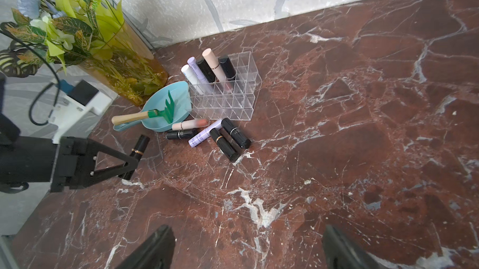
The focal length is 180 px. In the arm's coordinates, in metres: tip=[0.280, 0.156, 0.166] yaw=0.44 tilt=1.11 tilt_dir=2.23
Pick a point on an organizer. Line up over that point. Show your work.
Organizer: pixel (227, 95)
Where the gripper would land: (300, 250)
Gap right in the image ≈ -0.104 m
Gap up in the image ≈ 0.255 m
Image right, in the arm's axes = (cos(yaw), sin(yaw)) = (cos(0.44), sin(0.44)) = (0.905, 0.426)
Image up, in the arm's axes = (-sin(yaw), cos(yaw)) = (-0.426, 0.905)
Move = gap right · image right + gap up · image up = -0.104 · (0.905, 0.426) + 0.255 · (-0.426, 0.905) = (-0.203, 0.186) m
Goal = tip + move = (0.280, 0.156) + (-0.203, 0.186) = (0.077, 0.342) m
Length of the move = √((-0.203)² + 0.186²) = 0.275 m
Lined up to begin with (within 0.02 m)? 0.275 ≥ 0.02, so no
